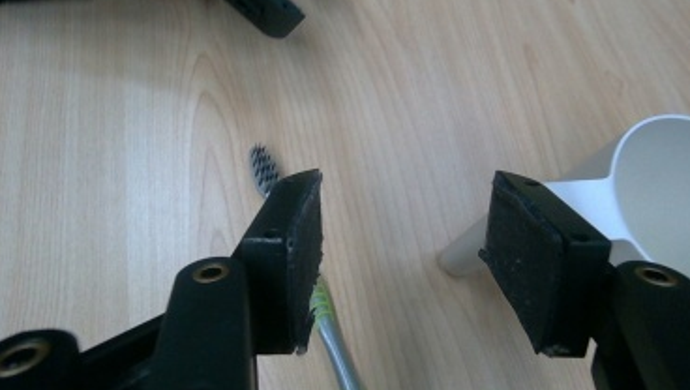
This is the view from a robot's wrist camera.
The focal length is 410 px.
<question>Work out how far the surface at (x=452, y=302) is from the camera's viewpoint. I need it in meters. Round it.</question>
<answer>~0.22 m</answer>
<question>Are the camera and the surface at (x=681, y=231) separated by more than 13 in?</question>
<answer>nope</answer>
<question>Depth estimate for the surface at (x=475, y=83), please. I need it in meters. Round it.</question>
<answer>~0.27 m</answer>
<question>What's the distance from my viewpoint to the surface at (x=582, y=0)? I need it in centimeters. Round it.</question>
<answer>~30 cm</answer>
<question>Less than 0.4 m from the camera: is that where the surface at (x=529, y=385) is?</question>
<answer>yep</answer>
